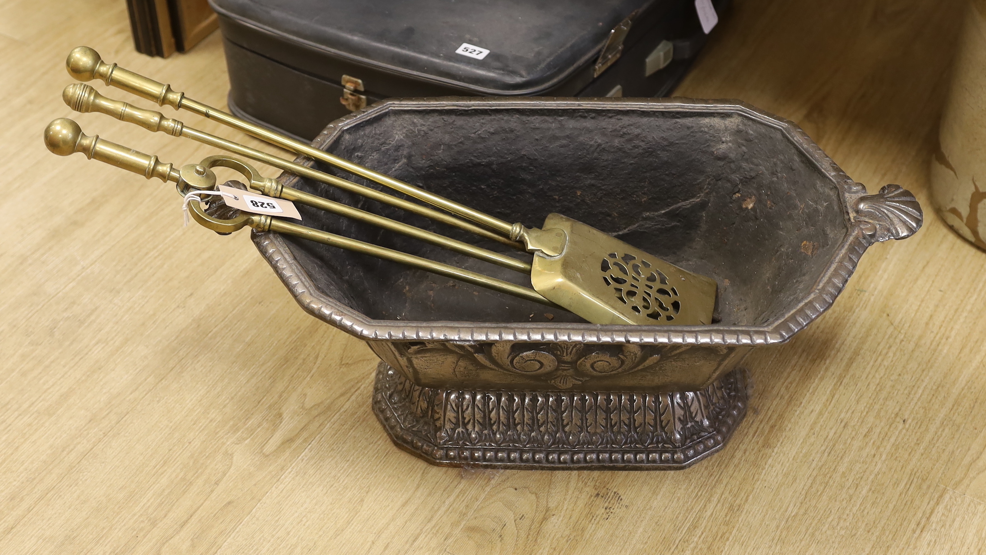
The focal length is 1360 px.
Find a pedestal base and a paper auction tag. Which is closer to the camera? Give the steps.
Pedestal base: at (559, 425), depth ≈ 118.8 cm
Paper auction tag: at (258, 203), depth ≈ 105.7 cm
Depths: 105.7 < 118.8
Answer: paper auction tag
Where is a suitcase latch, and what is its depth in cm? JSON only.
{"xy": [614, 44], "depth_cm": 135.3}
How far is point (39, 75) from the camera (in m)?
1.59
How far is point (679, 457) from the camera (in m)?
1.19
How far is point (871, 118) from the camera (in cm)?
153.1
